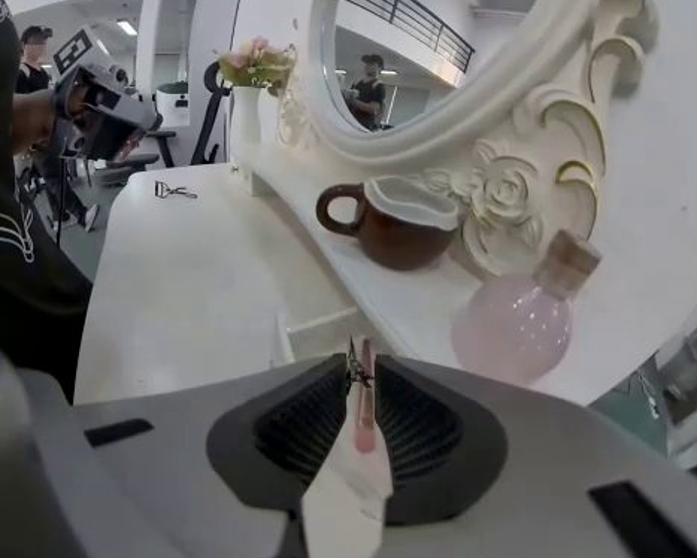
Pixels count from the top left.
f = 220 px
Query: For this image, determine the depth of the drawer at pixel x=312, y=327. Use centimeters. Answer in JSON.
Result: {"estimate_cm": 18.1}
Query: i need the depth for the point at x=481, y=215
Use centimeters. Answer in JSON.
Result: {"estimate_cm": 18.8}
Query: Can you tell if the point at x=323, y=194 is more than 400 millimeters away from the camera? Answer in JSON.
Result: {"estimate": false}
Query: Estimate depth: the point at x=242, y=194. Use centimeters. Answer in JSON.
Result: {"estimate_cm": 47.1}
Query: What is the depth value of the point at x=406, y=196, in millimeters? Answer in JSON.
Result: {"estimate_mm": 229}
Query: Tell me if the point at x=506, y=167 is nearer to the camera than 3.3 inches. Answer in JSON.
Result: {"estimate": false}
